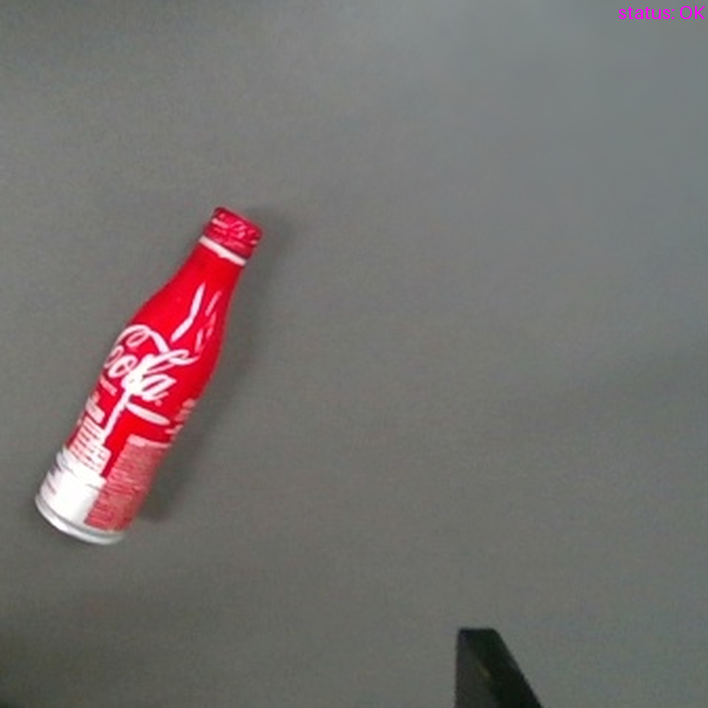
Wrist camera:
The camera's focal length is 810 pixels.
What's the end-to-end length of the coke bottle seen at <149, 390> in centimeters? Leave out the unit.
18.4
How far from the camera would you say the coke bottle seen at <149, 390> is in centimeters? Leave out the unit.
40.1
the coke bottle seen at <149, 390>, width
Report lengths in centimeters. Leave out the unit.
5.0
